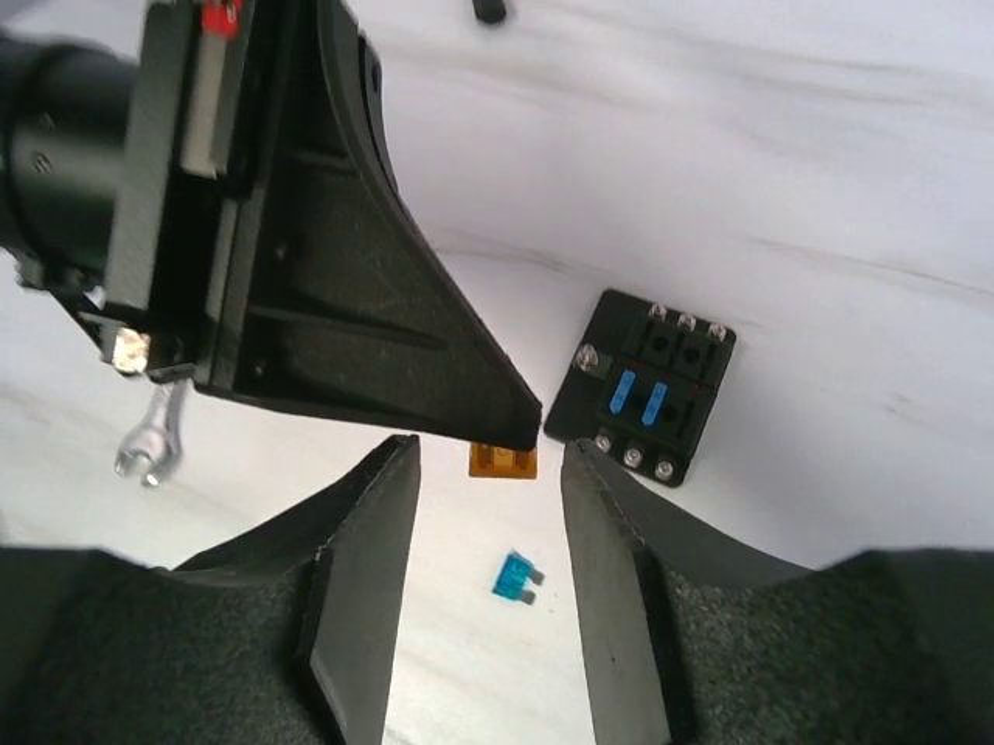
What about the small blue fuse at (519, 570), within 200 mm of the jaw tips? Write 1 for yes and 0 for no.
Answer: 1
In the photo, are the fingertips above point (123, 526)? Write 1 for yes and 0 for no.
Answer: 1.
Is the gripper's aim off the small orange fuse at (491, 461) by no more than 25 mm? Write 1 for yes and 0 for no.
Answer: 1
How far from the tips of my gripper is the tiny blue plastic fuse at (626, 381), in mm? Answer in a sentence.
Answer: The tiny blue plastic fuse at (626, 381) lies roughly 134 mm from the fingertips.
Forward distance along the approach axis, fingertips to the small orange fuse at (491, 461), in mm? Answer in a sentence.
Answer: Moving straight along its axis, the tool tip reaches the level of the small orange fuse at (491, 461) after 6 mm.
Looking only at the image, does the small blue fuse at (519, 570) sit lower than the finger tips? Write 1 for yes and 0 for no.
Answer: 1.
